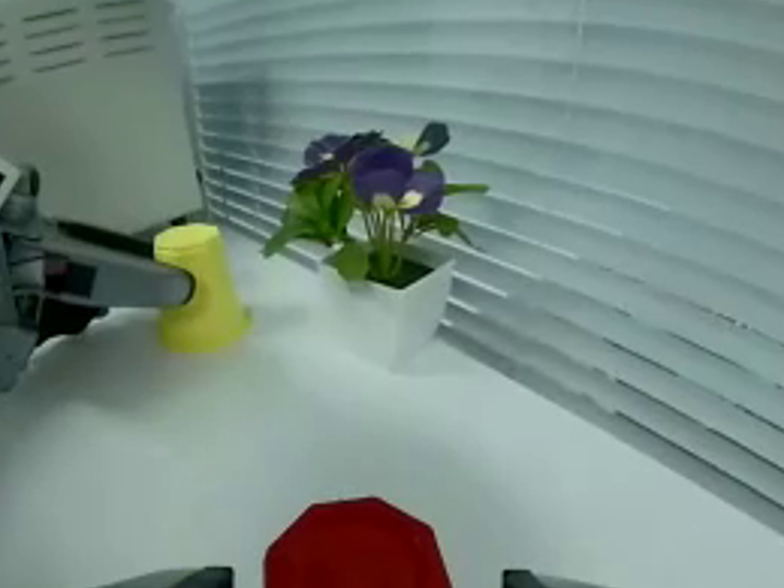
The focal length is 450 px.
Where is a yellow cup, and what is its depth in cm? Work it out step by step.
Position in the image: (212, 324)
Endpoints: (197, 224), (206, 350)
Size in pixels = √((206 - 197)² + (350 - 224)²) = 126 px
Physical size ≈ 8.9 cm
Depth = focal length · physical size / size in pixels = 450 · 8.9 / 126 = 31.8 cm
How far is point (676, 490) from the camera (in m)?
0.21
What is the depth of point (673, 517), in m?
0.20
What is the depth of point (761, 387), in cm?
19.8
